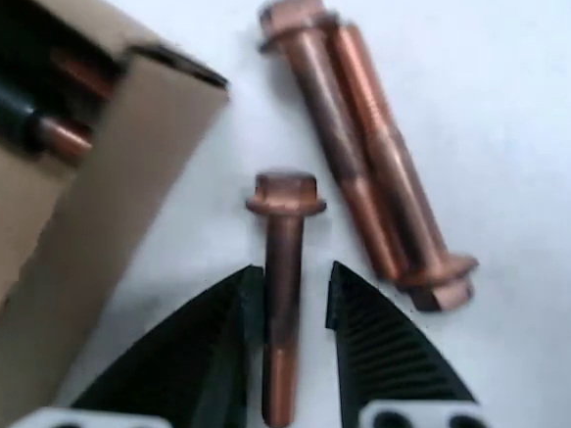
Tell me how far into the scene the point at (195,199) sits, measured from the camera.
Options: 12.1 cm | 5.5 cm | 2.5 cm

12.1 cm

Is distance camera to the point at (18,18) smaller than 20 cm?
Options: Yes | No

Yes

What distance is the point at (251,162) from the camera at?
Options: 5.7 cm | 2.7 cm | 11.7 cm

11.7 cm

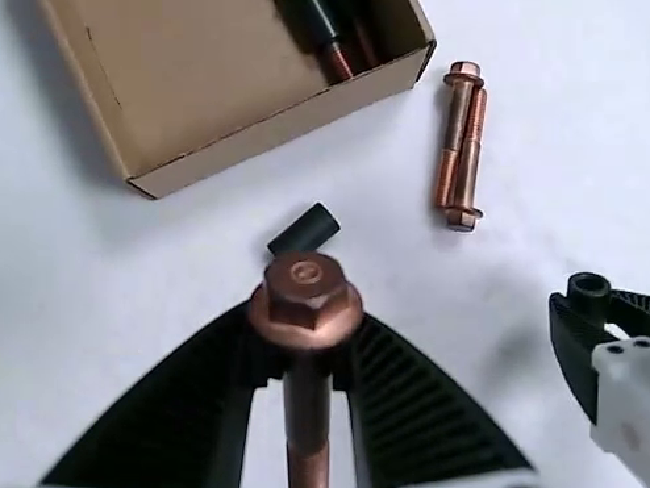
Tell me how far into the scene the point at (490,144) sits, measured from the camera.
Options: 47.5 cm | 19.8 cm | 30.7 cm

30.7 cm

Is distance camera to the point at (187,232) smaller than 40 cm?
Options: No | Yes

Yes

What distance is the point at (596,358) from the camera at?
Options: 21.1 cm | 41.0 cm

21.1 cm

